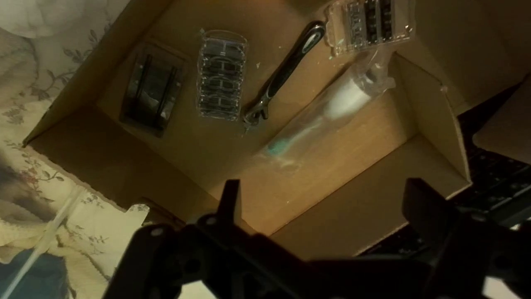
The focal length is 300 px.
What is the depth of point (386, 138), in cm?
34.6
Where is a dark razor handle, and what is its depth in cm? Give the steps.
Pixel: (286, 69)
Edges: (249, 124), (323, 23)
Apparent span = √((323 - 249)² + (124 - 23)²) = 125 px
Real span ≈ 12.3 cm
Depth = focal length · real span / apparent span = 300 · 12.3 / 125 = 29.5 cm
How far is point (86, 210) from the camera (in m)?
0.407
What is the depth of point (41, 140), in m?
0.255
